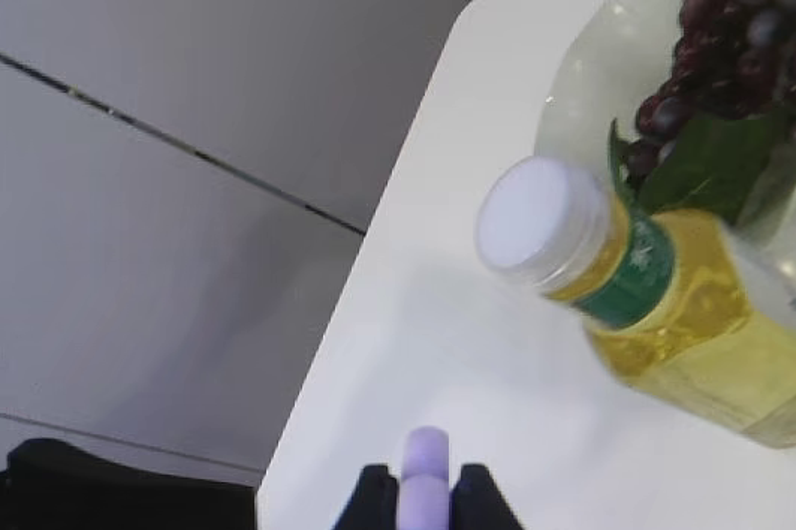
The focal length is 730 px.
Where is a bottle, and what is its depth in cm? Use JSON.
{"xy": [696, 322], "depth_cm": 25.8}
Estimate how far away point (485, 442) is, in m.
0.51
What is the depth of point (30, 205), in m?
0.92
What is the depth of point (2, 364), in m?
0.98
